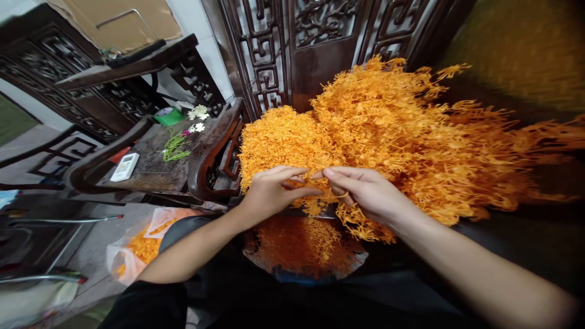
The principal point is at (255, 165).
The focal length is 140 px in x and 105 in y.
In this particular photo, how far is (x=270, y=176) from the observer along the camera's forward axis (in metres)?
0.215

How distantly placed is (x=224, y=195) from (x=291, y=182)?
0.205m

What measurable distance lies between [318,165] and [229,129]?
1.018ft

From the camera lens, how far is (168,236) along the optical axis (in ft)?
1.068

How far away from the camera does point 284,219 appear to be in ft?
1.689

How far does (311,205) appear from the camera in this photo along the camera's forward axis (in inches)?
16.66

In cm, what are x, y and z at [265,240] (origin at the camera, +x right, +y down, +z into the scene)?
(3.9, 41.1, 58.7)

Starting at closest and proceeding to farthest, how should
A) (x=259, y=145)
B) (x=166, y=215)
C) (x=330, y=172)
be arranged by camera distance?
(x=330, y=172), (x=259, y=145), (x=166, y=215)

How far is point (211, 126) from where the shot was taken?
0.518m

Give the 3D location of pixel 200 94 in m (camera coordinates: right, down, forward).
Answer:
(-0.175, -0.291, 0.452)

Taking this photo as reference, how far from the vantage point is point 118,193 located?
685 millimetres

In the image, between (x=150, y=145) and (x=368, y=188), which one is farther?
(x=150, y=145)

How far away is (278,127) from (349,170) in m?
0.300

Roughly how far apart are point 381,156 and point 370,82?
251 millimetres

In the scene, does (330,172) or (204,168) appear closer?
(330,172)

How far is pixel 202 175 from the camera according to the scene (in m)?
0.315

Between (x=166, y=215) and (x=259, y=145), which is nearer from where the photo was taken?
(x=259, y=145)

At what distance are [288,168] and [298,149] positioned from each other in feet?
0.705

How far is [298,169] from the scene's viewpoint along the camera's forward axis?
0.239m

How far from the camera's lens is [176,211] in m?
0.626

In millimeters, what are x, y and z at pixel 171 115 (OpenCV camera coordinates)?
(-354, -269, 598)

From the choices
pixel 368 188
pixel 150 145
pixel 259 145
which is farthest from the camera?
pixel 150 145

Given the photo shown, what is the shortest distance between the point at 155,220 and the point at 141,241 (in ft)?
0.319
